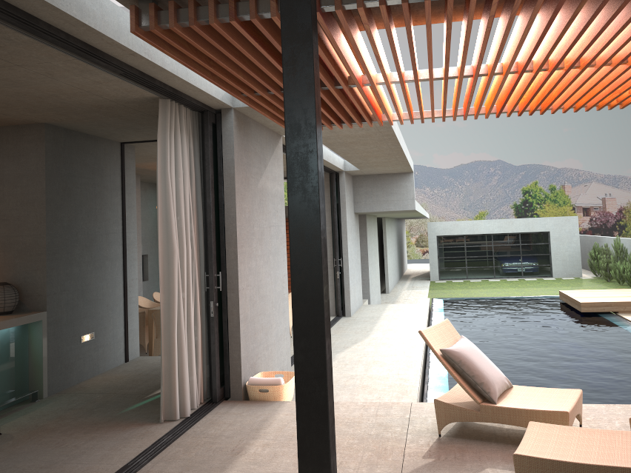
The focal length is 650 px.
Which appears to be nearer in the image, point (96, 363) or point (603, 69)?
point (603, 69)

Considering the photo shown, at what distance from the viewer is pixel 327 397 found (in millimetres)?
2457

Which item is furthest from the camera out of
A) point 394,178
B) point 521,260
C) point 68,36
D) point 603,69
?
point 521,260

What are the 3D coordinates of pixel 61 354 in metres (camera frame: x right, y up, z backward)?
(-2.82, -1.30, -7.36)

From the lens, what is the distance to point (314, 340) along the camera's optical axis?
246 centimetres

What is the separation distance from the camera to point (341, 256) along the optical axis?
49.0 feet

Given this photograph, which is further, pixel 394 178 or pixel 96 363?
pixel 394 178

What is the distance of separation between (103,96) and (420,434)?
4.01 m

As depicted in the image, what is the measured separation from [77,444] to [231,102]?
11.3 ft

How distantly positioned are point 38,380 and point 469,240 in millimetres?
26258

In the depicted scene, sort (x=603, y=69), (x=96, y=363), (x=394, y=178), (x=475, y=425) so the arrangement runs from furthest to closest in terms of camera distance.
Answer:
(x=394, y=178), (x=96, y=363), (x=475, y=425), (x=603, y=69)

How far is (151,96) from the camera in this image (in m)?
5.96

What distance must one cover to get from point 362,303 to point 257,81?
12.5 m

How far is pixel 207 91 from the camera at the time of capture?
19.4ft

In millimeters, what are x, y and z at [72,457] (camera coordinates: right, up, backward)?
(-1862, -1680, -5149)

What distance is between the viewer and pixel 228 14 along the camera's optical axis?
3366mm

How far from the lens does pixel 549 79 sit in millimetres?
5526

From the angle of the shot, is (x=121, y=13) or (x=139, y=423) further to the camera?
(x=139, y=423)

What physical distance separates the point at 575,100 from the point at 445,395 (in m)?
2.98

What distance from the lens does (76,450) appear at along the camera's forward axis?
5.30 m

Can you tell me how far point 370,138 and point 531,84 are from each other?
441cm

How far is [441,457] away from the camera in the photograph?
16.0ft

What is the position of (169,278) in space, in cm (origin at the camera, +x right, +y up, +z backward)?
(-133, -38, -602)
